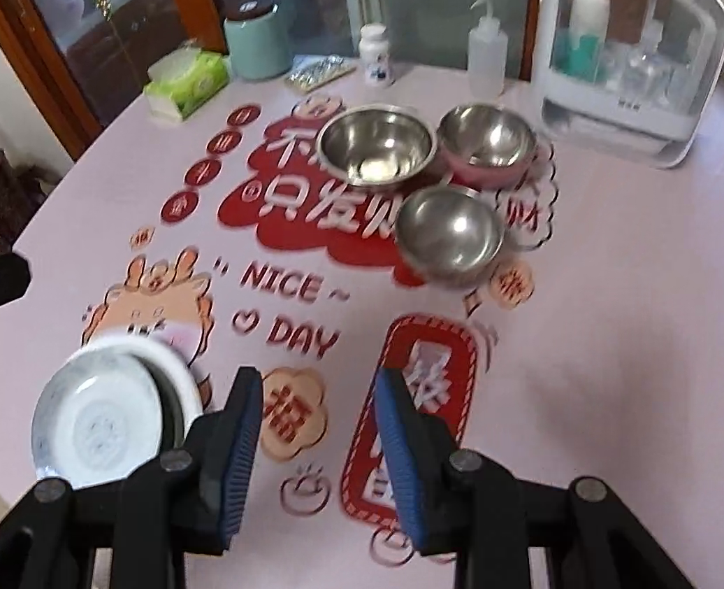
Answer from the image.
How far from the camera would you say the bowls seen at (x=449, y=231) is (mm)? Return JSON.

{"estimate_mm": 442}

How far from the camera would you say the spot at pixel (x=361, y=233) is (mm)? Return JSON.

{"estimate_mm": 494}

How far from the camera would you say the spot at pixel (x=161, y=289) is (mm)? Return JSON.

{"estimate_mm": 478}

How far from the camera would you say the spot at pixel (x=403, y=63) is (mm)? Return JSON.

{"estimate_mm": 682}

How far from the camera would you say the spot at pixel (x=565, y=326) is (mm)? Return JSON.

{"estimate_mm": 414}

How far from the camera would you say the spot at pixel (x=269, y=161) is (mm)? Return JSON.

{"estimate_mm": 573}

